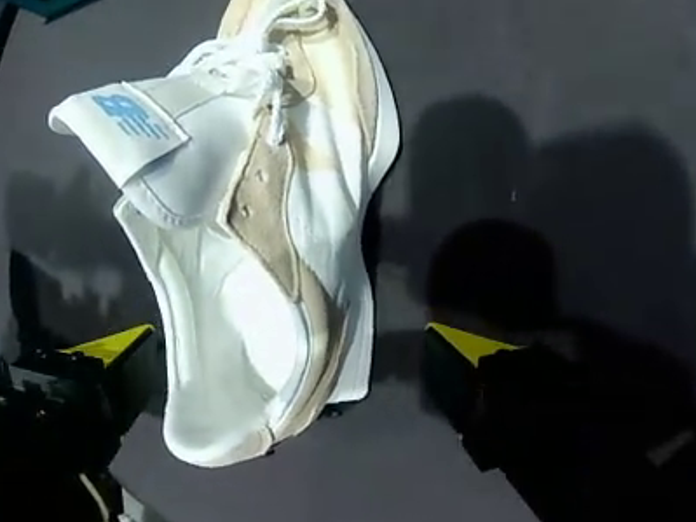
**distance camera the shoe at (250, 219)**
The camera is separated from the shoe at (250, 219) by 12.8 centimetres.

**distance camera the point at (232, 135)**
The camera is separated from the point at (232, 135) by 12.3 centimetres.

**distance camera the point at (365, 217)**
The camera is separated from the point at (365, 217) by 22.4 centimetres.

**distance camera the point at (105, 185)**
The camera is separated from the point at (105, 185) by 30.4 centimetres.

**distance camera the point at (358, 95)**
The camera is separated from the point at (358, 95) by 17.5 centimetres.

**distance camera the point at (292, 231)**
The camera is separated from the point at (292, 231) by 14.2 centimetres.

